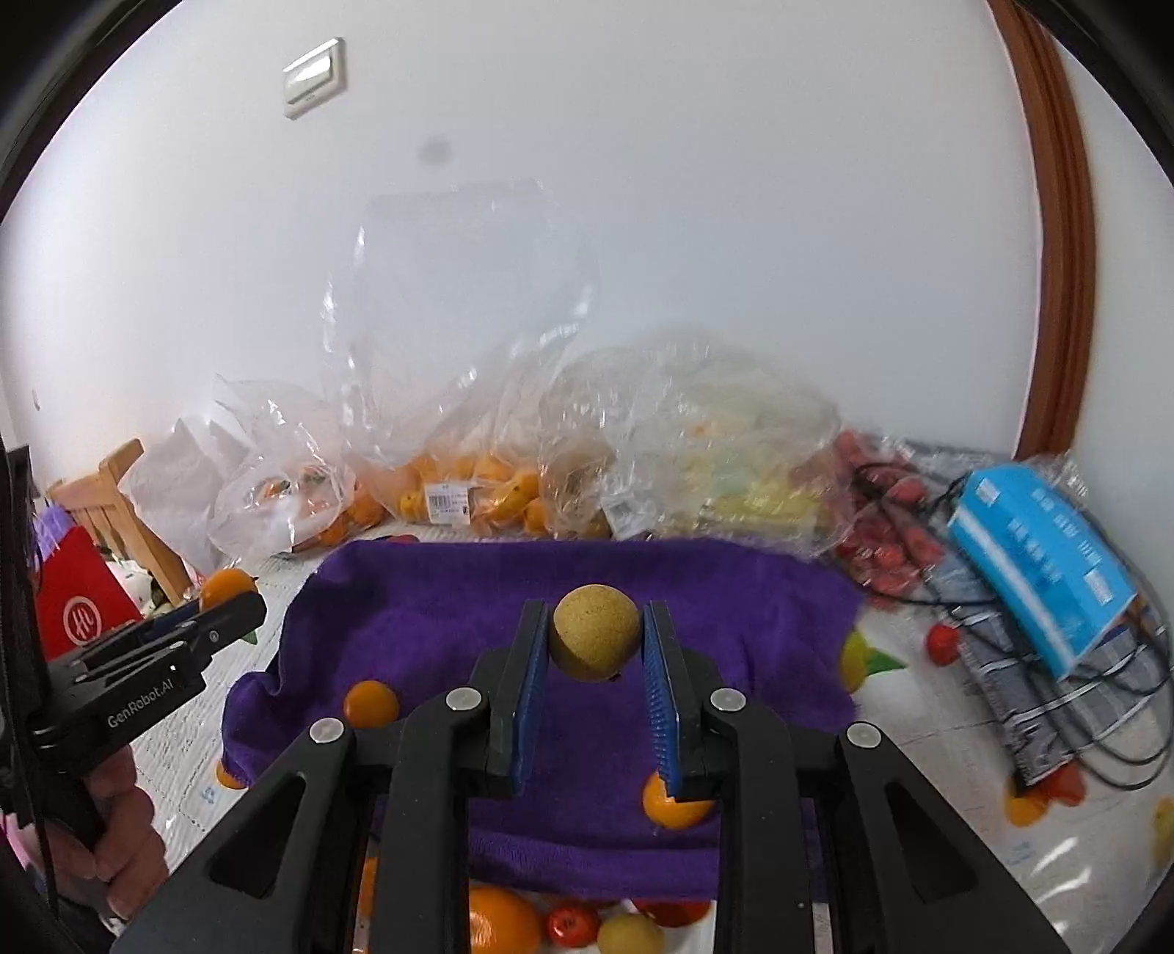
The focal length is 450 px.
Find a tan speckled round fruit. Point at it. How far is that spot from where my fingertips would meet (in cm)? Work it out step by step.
Where the fingertips would meet: pixel (599, 624), depth: about 12.9 cm
Tan speckled round fruit: pixel (595, 641), depth: about 10.9 cm
Forward = object depth - fingertip depth = 10.9 - 12.9 = -2.0 cm
Right of the fingertips: about -0.1 cm
Down from the fingertips: about -0.1 cm
Total distance = sqrt(forward^2 + right^2 + down^2) = sqrt((-2.0)^2 + (-0.1)^2 + (-0.1)^2) = 2.0 cm
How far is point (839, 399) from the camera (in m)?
0.406
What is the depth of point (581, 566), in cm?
30.8
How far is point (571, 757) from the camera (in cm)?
20.8
